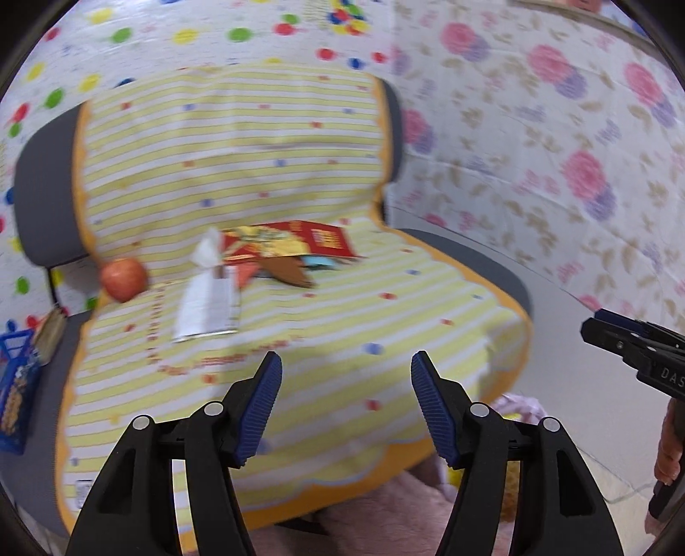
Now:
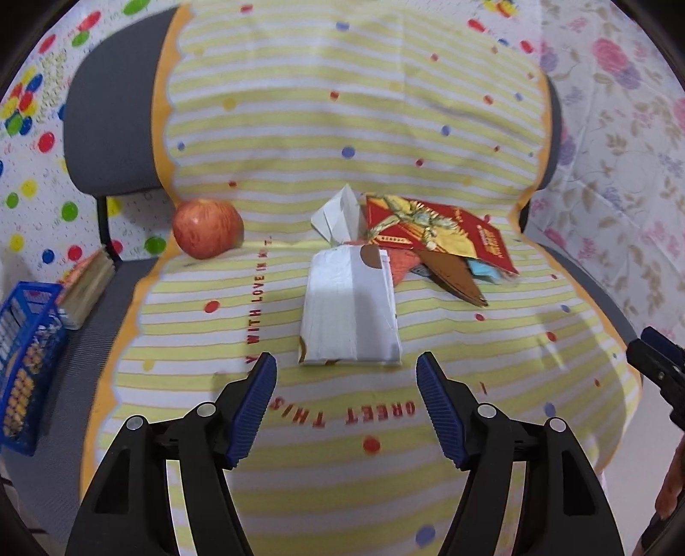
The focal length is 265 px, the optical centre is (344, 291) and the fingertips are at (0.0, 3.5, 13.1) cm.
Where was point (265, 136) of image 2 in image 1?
[150, 205]
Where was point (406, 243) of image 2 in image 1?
[248, 258]
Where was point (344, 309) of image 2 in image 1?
[200, 308]
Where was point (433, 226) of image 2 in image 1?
[272, 240]
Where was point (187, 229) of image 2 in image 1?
[109, 281]
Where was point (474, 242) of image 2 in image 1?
[309, 243]
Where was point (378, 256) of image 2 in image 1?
[224, 270]
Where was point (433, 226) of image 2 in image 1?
[272, 239]
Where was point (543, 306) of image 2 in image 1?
[386, 275]
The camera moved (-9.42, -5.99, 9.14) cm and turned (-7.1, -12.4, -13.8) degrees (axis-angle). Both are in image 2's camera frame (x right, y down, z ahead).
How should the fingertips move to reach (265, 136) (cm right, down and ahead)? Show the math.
Same point in image 1: (150, 205)
Lens distortion: too large to triangulate
Estimated depth: about 23.4 cm
Right of the camera: about -8.3 cm
Down from the camera: about -16.2 cm
From the fingertips = (right, down, depth) - fingertips = (-8.3, -16.2, 23.4) - (0.0, 3.5, 13.1) = (-8.3, -19.7, 10.3) cm
Between the fingers? no
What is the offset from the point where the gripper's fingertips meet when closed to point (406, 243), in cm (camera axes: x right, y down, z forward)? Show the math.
Same point in image 1: (248, 258)
Lens distortion: too large to triangulate
Estimated depth: about 24.6 cm
Right of the camera: about 5.9 cm
Down from the camera: about -4.5 cm
From the fingertips = (right, down, depth) - fingertips = (5.9, -4.5, 24.6) - (0.0, 3.5, 13.1) = (5.9, -8.0, 11.5) cm
Between the fingers? no
